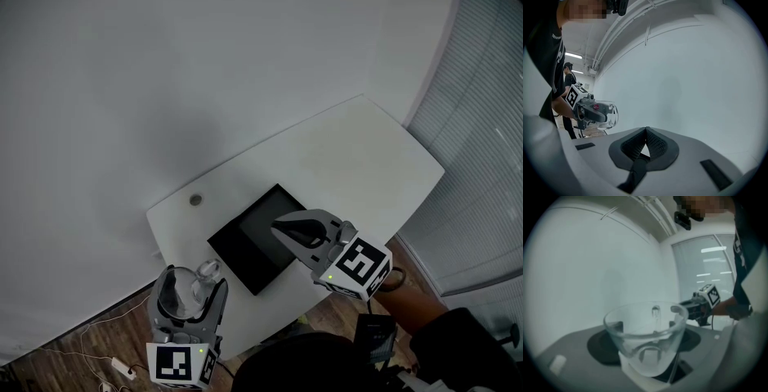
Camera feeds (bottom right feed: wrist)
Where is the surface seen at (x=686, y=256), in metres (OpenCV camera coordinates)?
(0.794, -0.713, 0.872)

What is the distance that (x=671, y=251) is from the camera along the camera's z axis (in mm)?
1039

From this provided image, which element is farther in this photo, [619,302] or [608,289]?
[619,302]

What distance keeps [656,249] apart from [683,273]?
2.424ft

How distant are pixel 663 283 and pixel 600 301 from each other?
40.56 inches

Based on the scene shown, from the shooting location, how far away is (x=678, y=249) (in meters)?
0.967

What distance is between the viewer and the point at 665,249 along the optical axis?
114.6 centimetres

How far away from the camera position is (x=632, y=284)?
569mm

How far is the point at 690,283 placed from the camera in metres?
0.854

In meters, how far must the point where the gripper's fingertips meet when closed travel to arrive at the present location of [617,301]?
0.413

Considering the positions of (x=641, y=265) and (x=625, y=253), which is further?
(x=641, y=265)

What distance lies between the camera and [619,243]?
0.451 meters

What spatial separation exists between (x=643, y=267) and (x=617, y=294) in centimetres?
45.7

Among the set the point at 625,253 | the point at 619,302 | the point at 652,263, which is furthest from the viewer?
the point at 652,263

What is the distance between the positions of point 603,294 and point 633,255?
523 mm

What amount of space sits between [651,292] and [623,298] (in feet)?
1.296

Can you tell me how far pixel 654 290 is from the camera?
2.761 feet

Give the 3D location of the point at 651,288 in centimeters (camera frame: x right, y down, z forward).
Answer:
(6.7, -6.6, 78.5)

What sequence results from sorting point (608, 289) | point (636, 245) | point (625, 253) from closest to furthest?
point (608, 289) → point (625, 253) → point (636, 245)

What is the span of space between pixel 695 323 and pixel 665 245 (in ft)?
5.626

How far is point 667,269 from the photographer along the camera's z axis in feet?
3.637

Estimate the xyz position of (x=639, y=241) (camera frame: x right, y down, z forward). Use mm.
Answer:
(-97, -759, 679)

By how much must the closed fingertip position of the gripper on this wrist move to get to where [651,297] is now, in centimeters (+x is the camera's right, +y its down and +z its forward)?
(5.8, 0.6, 66.1)

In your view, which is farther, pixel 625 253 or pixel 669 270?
pixel 669 270

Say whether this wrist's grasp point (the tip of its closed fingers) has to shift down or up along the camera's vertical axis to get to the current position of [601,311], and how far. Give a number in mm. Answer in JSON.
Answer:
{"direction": "down", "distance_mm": 77}

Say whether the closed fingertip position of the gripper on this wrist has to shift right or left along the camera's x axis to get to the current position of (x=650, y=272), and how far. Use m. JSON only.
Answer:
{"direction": "right", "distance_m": 0.051}

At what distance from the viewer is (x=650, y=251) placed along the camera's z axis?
0.868 m
